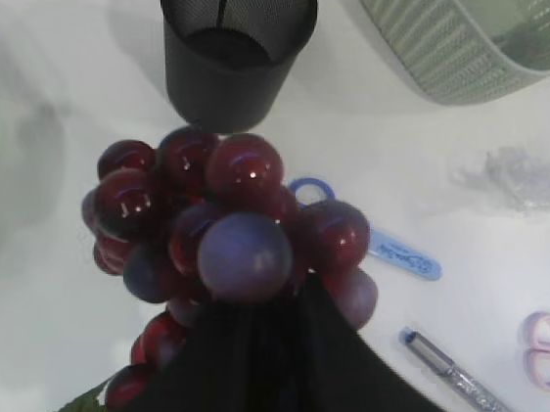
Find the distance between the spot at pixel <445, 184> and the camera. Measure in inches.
About 14.3 inches.

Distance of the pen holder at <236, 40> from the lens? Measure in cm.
Roughly 33.5 centimetres.

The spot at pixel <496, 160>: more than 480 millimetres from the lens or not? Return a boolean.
False

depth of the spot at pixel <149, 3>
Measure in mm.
Depth: 327 millimetres.

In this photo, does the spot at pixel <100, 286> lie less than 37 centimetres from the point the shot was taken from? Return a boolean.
True

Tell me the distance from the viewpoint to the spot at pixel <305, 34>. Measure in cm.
That's 25.5 centimetres.

